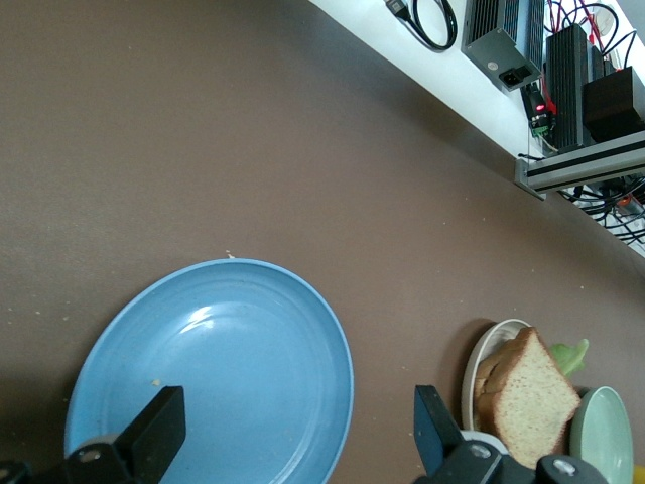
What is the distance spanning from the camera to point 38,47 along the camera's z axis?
0.244 meters

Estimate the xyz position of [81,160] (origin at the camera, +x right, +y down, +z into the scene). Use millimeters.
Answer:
(-159, -55, 250)

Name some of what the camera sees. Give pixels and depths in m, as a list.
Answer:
- beige plate (483, 348): 0.447 m
- bread slice (531, 401): 0.441 m

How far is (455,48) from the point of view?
1.784 feet

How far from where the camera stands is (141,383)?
0.818 feet

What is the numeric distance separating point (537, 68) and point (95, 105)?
57.8 centimetres

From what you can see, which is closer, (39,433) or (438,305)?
(39,433)

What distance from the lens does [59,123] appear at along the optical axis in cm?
24.6

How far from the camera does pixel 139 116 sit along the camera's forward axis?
27.5cm

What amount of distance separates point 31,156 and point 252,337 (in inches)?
7.31

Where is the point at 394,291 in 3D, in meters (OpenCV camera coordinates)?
(0.071, 0.048, 0.409)

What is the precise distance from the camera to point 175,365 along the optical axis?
26.3 centimetres

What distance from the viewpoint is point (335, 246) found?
1.207ft

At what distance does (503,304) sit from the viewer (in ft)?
1.748

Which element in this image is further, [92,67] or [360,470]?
[360,470]

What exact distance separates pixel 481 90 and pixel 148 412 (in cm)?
60.0

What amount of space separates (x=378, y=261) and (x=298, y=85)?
0.615 ft

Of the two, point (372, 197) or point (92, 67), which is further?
point (372, 197)
